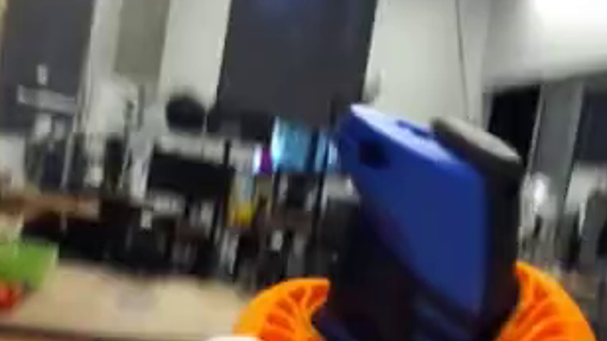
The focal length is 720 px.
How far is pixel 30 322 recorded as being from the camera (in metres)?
2.18

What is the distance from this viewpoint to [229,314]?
8.674ft

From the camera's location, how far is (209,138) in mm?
5320

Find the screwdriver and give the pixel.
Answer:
(420, 284)

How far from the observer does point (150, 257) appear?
312.5 cm

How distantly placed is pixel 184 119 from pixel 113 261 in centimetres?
231.3

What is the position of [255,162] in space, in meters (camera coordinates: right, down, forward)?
(-0.336, -0.052, 5.292)

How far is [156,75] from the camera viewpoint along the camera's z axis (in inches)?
206.40

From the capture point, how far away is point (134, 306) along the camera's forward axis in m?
2.54

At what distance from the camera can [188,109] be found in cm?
529.9

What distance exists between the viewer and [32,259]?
2543mm

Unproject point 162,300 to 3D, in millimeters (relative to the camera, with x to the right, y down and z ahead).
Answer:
(-509, 479, 2699)
